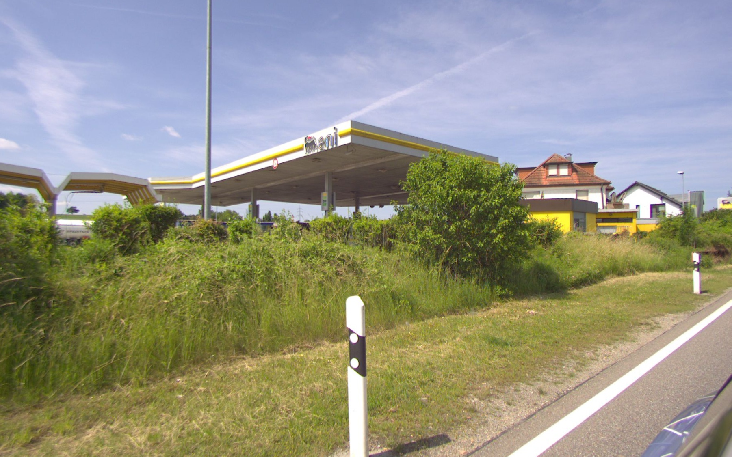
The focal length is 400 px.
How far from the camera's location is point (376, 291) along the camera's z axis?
7.34 meters

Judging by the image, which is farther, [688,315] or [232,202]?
[232,202]

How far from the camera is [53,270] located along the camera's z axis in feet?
16.8

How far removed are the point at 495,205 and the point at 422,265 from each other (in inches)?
82.2

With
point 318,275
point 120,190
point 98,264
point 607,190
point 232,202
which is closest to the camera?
point 98,264

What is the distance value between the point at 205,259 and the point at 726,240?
3051cm

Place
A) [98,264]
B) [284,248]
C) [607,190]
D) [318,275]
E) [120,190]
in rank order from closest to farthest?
[98,264]
[318,275]
[284,248]
[120,190]
[607,190]

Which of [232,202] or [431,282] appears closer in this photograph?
[431,282]

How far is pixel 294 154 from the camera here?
2105 cm

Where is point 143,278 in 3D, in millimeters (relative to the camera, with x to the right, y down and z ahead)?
(-2971, 645, 5289)

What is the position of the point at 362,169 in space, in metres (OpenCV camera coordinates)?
(-0.22, -3.55, 25.20)

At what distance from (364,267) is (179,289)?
12.8 ft

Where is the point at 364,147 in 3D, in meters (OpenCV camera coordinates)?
(-0.07, -3.72, 19.17)

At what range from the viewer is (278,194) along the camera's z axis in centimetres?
3829

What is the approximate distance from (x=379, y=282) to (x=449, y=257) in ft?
8.77

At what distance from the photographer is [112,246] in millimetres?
5853

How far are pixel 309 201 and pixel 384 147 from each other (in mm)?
26727

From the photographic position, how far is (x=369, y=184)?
32.1m

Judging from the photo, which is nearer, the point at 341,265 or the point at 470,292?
the point at 341,265

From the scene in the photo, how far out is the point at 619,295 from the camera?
33.3 ft

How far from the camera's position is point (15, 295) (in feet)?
14.8

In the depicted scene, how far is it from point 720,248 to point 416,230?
75.2 ft

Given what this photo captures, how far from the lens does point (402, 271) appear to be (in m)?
8.91
